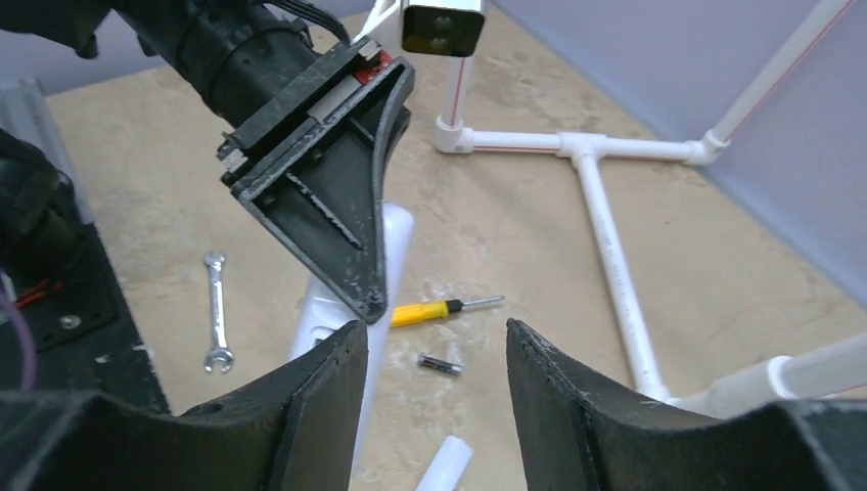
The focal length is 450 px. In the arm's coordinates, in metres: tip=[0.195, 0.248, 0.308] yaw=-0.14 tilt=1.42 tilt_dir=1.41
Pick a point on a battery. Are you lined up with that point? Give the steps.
Battery: pixel (428, 362)
Where the gripper would land if lowered vertically: (397, 468)
Offset right in the image ≈ 0.025 m
Offset up in the image ≈ 0.093 m
Image right, in the arm's axes = (cos(yaw), sin(yaw)) = (cos(-0.14), sin(-0.14)) = (0.990, -0.140)
Image up, in the arm's axes = (-sin(yaw), cos(yaw)) = (0.140, 0.990)
Move = offset right × image right + offset up × image up = 0.025 × (0.990, -0.140) + 0.093 × (0.140, 0.990) = (0.038, 0.089) m
Goal = tip + move = (0.195, 0.248) + (0.038, 0.089) = (0.233, 0.337) m
Length of the move = √(0.038² + 0.089²) = 0.097 m
Lined up (within 0.02 m)? 0.097 ≥ 0.02, so no
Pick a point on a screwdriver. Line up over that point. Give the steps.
Screwdriver: pixel (410, 314)
Where the gripper would land if lowered vertically: (397, 468)
Offset right in the image ≈ 0.005 m
Offset up in the image ≈ 0.138 m
Image right, in the arm's axes = (cos(yaw), sin(yaw)) = (cos(-0.14), sin(-0.14)) = (0.990, -0.140)
Image up, in the arm's axes = (-sin(yaw), cos(yaw)) = (0.140, 0.990)
Move = offset right × image right + offset up × image up = 0.005 × (0.990, -0.140) + 0.138 × (0.140, 0.990) = (0.024, 0.136) m
Goal = tip + move = (0.195, 0.248) + (0.024, 0.136) = (0.219, 0.384) m
Length of the move = √(0.024² + 0.136²) = 0.138 m
Lined up to begin with (within 0.02 m)? 0.138 ≥ 0.02, so no
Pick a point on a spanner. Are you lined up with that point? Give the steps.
Spanner: pixel (221, 355)
Where the gripper would land if lowered vertically: (397, 468)
Offset right in the image ≈ -0.171 m
Offset up in the image ≈ 0.092 m
Image right, in the arm's axes = (cos(yaw), sin(yaw)) = (cos(-0.14), sin(-0.14)) = (0.990, -0.140)
Image up, in the arm's axes = (-sin(yaw), cos(yaw)) = (0.140, 0.990)
Move = offset right × image right + offset up × image up = -0.171 × (0.990, -0.140) + 0.092 × (0.140, 0.990) = (-0.156, 0.115) m
Goal = tip + move = (0.195, 0.248) + (-0.156, 0.115) = (0.039, 0.363) m
Length of the move = √((-0.156)² + 0.115²) = 0.194 m
Lined up (within 0.02 m)? 0.194 ≥ 0.02, so no
